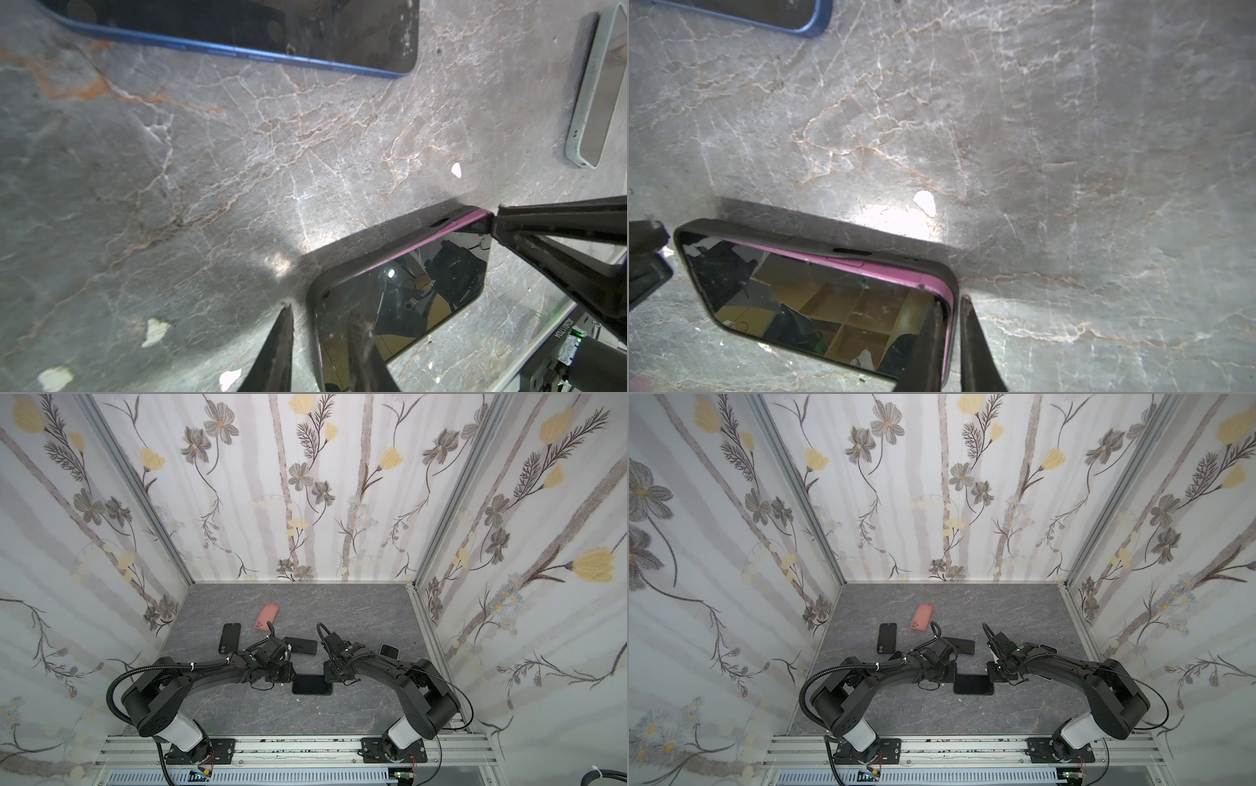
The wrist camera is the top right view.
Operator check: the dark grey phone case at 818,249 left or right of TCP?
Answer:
Left.
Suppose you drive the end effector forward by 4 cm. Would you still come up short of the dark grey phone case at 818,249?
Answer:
Nope.
